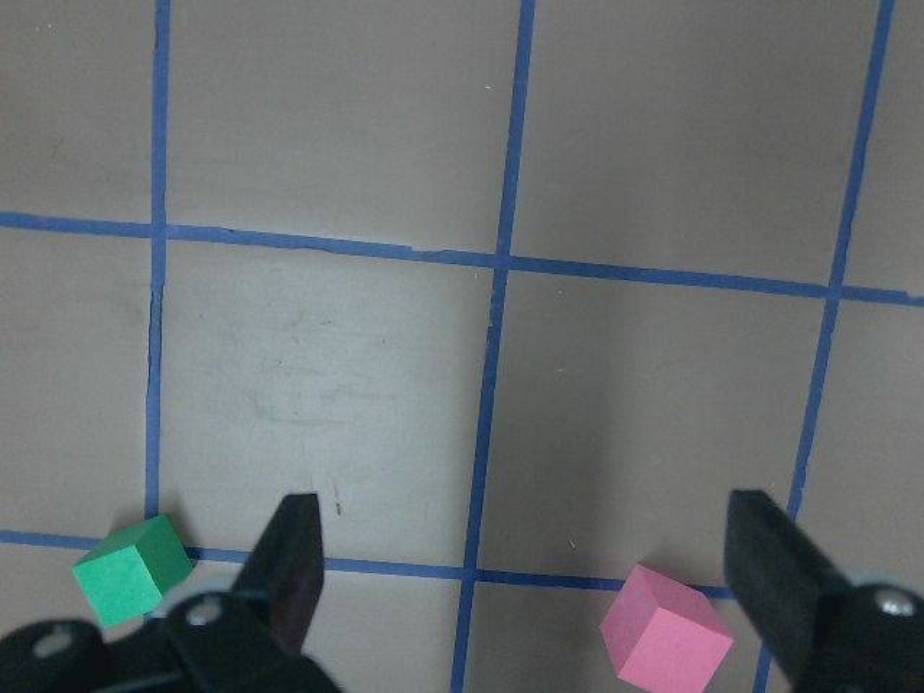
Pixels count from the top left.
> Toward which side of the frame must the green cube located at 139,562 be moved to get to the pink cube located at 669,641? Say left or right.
right
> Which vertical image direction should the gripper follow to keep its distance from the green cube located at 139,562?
up
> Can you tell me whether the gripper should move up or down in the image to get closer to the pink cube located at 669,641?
down
